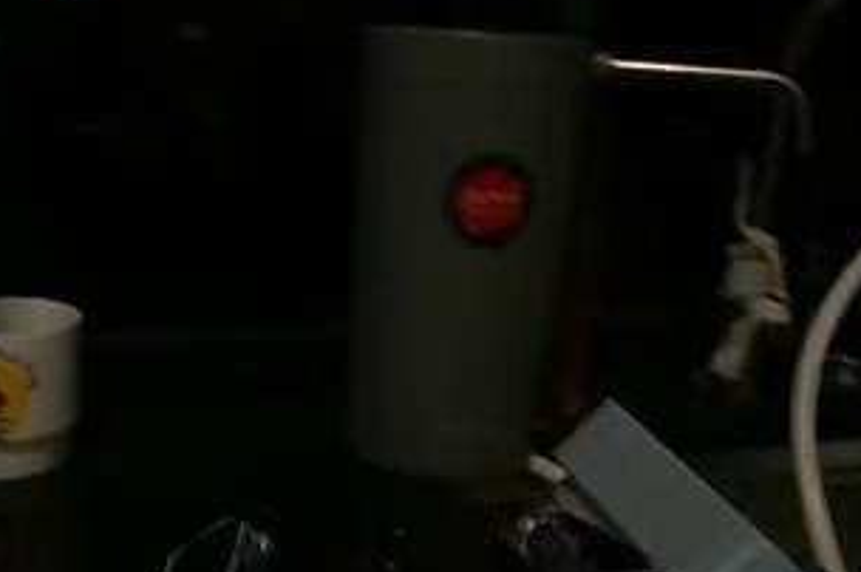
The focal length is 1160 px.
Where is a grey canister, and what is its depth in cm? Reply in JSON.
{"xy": [451, 199], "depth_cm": 60.0}
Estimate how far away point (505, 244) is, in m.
0.608
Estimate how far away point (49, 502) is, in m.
0.592
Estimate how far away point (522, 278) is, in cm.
62.0
